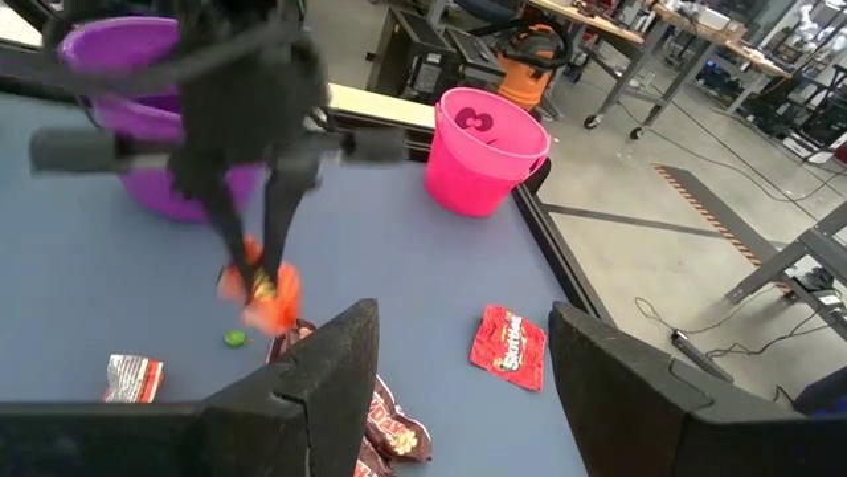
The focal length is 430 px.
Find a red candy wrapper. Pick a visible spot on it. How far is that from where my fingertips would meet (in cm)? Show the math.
Where the fingertips would meet: pixel (468, 314), depth ≈ 10.9 cm
Red candy wrapper: pixel (507, 351), depth ≈ 41.8 cm
Ahead = object depth − fingertip depth = 41.8 − 10.9 = 30.9 cm
Right of the fingertips ≈ 6.8 cm
Down from the fingertips ≈ 8.9 cm
Total distance = √(ahead² + right² + down²) = √(30.9² + 6.8² + 8.9²) = 32.9 cm
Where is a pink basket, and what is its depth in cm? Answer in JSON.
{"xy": [490, 150], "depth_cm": 47.8}
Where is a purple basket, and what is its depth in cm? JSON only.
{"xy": [119, 44], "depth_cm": 35.4}
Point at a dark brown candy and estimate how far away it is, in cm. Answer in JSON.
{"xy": [399, 435], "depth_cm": 30.9}
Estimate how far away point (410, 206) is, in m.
0.541
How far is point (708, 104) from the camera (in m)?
5.761
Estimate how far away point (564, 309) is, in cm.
9.9
